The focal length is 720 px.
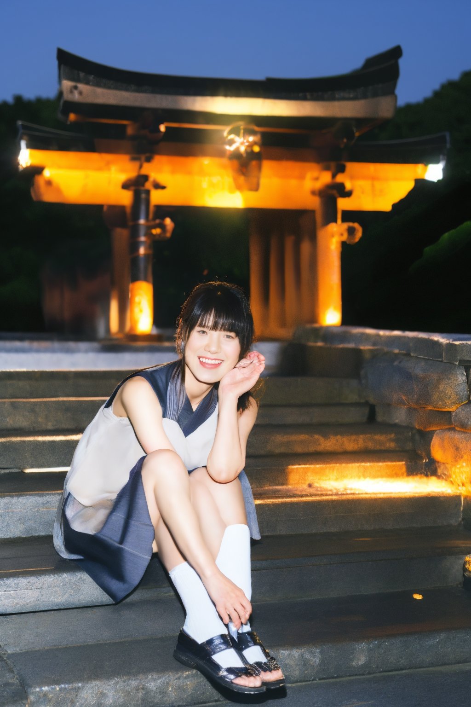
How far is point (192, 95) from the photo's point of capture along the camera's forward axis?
780 centimetres

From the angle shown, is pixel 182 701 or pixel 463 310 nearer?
pixel 182 701

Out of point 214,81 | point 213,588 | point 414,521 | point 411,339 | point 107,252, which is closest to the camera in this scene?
point 213,588

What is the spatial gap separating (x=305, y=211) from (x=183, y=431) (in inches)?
268

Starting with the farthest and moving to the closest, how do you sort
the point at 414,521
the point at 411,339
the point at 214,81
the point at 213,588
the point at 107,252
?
the point at 107,252
the point at 214,81
the point at 411,339
the point at 414,521
the point at 213,588

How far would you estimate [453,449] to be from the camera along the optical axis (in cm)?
385

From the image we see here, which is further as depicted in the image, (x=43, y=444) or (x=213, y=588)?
(x=43, y=444)

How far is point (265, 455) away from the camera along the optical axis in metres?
4.20

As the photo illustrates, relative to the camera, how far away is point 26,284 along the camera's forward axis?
16016 mm

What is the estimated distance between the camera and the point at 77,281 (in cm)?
1520

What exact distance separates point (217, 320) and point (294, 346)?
433 cm

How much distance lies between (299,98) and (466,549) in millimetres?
6001

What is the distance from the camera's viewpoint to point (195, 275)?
632 inches

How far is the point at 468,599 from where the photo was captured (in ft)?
9.83

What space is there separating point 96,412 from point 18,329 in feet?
39.6

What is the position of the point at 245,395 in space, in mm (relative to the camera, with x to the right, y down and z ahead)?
(39, 162, 2805)

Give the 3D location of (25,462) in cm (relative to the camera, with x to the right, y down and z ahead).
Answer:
(-112, 58, 384)

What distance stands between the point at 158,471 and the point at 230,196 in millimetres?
6876

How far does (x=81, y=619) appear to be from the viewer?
2.63m

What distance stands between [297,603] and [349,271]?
938 cm

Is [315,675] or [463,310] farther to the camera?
[463,310]

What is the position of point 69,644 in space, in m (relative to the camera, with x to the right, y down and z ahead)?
(-0.56, 0.98, 2.42)

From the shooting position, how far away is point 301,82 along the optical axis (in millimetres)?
7938
